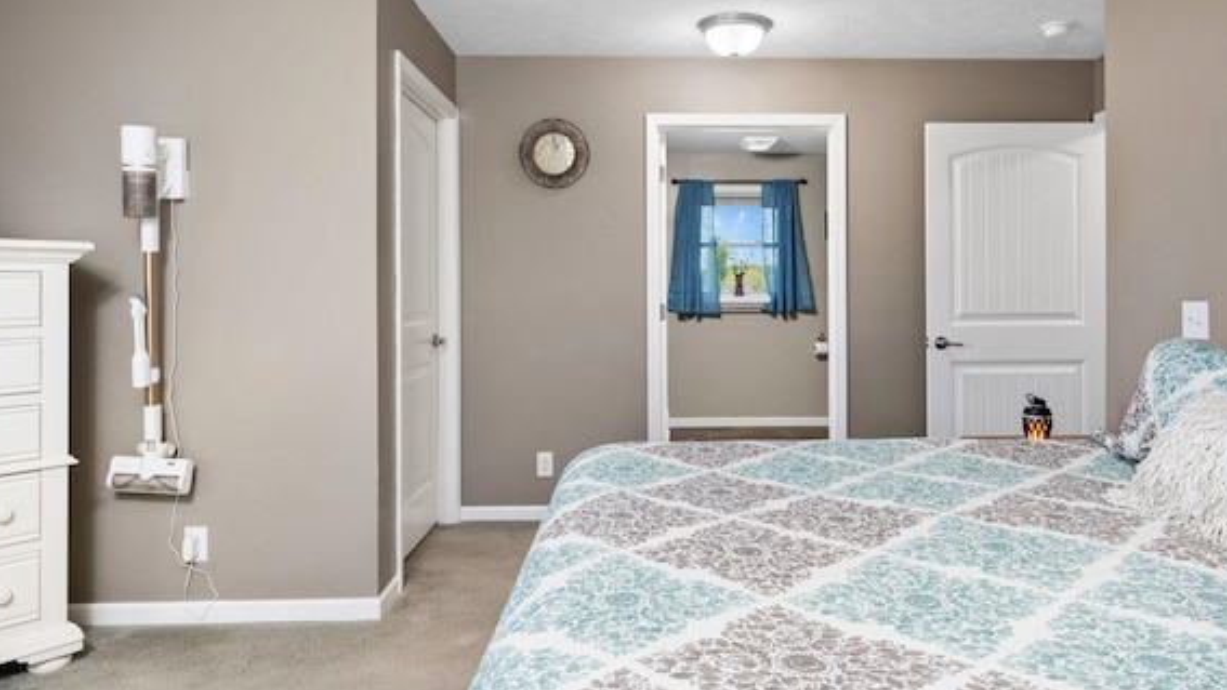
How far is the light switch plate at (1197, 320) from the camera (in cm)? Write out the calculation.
Opposite edges: (1196, 300), (1196, 340)
Real size ≈ 12.8 cm
Size in the image = 340 - 300 = 40 px
Focal length ≈ 760 px
Distance = focal length · real size / size in the image = 760 · 12.8 / 40 = 243.2 cm
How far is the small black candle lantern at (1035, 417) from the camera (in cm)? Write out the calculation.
Opposite edges: (1033, 394), (1033, 440)
Real size ≈ 16.9 cm
Size in the image = 440 - 394 = 46 px
Distance = focal length · real size / size in the image = 760 · 16.9 / 46 = 279.2 cm
